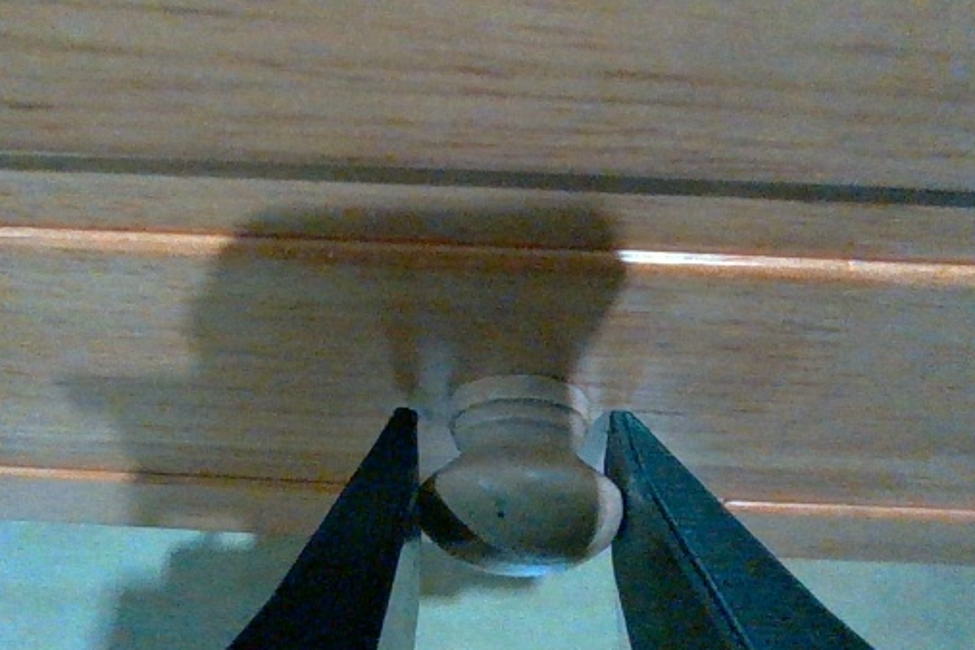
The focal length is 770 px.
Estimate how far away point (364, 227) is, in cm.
7.3
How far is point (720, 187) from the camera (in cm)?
6.7
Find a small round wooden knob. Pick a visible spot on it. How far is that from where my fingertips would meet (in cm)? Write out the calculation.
Where the fingertips would meet: pixel (509, 438), depth ≈ 10.2 cm
Small round wooden knob: pixel (514, 481), depth ≈ 8.3 cm
Ahead = object depth − fingertip depth = 8.3 − 10.2 = -1.9 cm
Right of the fingertips ≈ -0.1 cm
Down from the fingertips ≈ 0.1 cm
Total distance = √(ahead² + right² + down²) = √((-1.9)² + (-0.1)² + 0.1²) = 1.9 cm
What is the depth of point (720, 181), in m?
0.066
